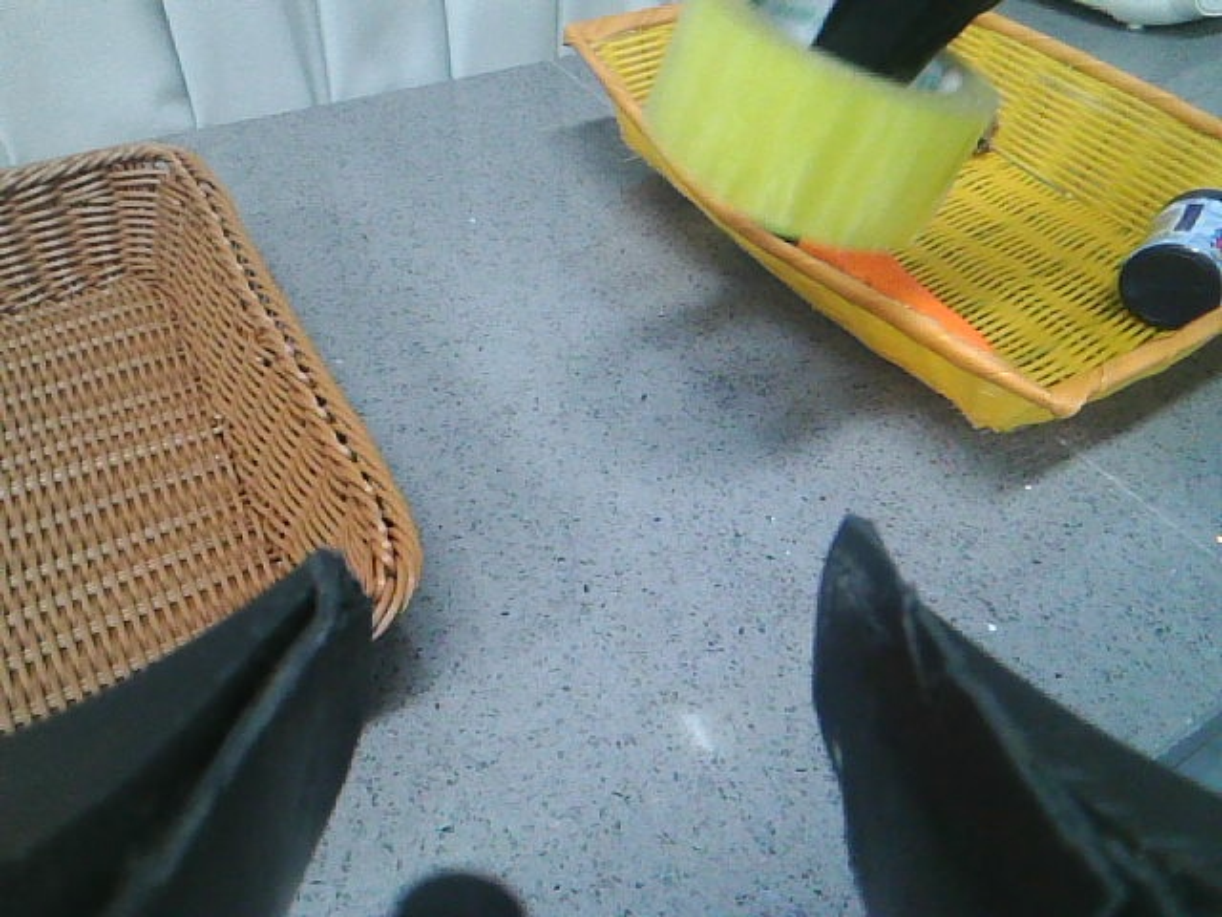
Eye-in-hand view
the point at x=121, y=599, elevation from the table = 15mm
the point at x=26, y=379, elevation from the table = 17mm
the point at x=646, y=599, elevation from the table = 0mm
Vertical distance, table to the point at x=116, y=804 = 234mm
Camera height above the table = 298mm
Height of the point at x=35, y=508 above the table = 15mm
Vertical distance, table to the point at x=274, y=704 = 222mm
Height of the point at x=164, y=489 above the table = 16mm
